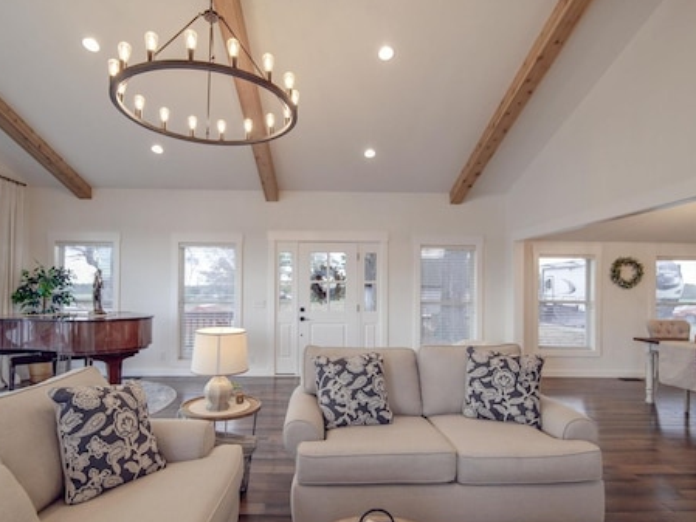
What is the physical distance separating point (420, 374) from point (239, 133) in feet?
11.0

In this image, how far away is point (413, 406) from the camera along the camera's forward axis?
2774 millimetres

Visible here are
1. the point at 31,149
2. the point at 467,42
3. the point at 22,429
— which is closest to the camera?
the point at 22,429

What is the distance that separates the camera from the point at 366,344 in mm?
6029

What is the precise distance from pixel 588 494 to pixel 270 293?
454 cm

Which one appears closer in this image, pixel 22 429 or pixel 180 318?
pixel 22 429

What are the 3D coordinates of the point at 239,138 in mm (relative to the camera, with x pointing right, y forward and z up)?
(-1263, 4792, 1386)

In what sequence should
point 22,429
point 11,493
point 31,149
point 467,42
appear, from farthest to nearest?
point 31,149
point 467,42
point 22,429
point 11,493

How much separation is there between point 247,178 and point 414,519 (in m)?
4.71

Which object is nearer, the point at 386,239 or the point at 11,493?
the point at 11,493

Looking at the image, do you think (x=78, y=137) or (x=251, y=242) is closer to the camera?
(x=78, y=137)

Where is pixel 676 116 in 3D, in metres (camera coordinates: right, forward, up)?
(2.45, 3.33, 1.07)

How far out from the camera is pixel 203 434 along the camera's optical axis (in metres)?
2.00

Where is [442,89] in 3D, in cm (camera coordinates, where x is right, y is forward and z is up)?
(93, 434, 171)

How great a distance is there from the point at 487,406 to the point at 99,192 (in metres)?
5.86

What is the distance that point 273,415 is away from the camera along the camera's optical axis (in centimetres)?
402

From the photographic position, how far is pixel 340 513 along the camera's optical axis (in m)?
2.05

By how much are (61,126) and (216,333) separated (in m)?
3.80

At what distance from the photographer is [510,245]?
20.4 feet

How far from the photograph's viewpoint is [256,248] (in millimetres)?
6015

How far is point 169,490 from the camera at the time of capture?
1.61 metres

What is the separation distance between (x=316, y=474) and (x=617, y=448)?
2.78 metres

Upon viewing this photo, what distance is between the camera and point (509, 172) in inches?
229
